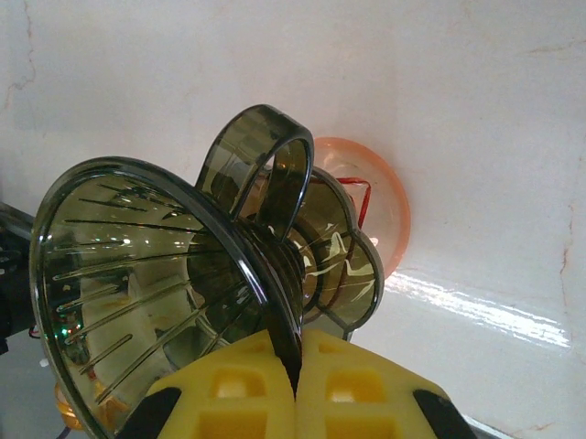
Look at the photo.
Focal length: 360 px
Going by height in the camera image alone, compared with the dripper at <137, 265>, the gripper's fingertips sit lower.
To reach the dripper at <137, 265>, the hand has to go left.
